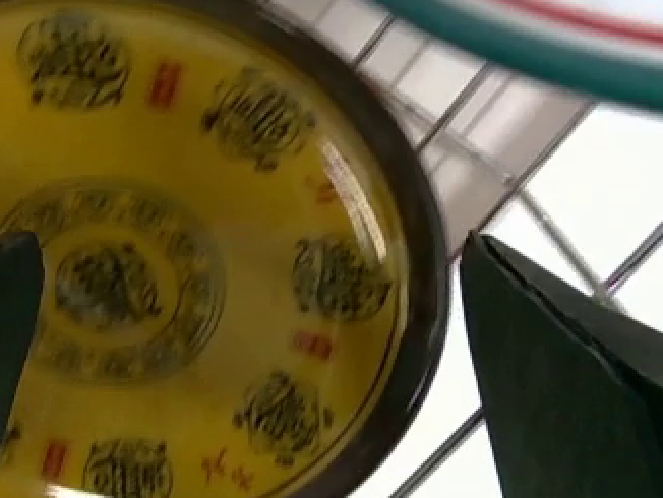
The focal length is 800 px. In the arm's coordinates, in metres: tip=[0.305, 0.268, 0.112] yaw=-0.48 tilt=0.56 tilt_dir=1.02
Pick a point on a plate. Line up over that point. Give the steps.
Plate: at (226, 200)
Where the gripper would land: (249, 196)
Offset right in the picture ≈ -0.005 m
Offset up in the picture ≈ -0.001 m
Picture right, in the arm's axes = (cos(yaw), sin(yaw)) = (cos(-0.48), sin(-0.48)) = (0.887, -0.462)
Picture up, in the arm's axes = (-sin(yaw), cos(yaw)) = (0.462, 0.887)
Move = offset right × picture right + offset up × picture up = -0.005 × (0.887, -0.462) + (-0.001) × (0.462, 0.887) = (-0.005, 0.001) m
Target = tip + move = (0.305, 0.268) + (-0.005, 0.001) = (0.300, 0.269) m
Length of the move = √((-0.005)² + 0.001²) = 0.005 m
Lined up already (within 0.02 m)? 0.005 < 0.02, so yes
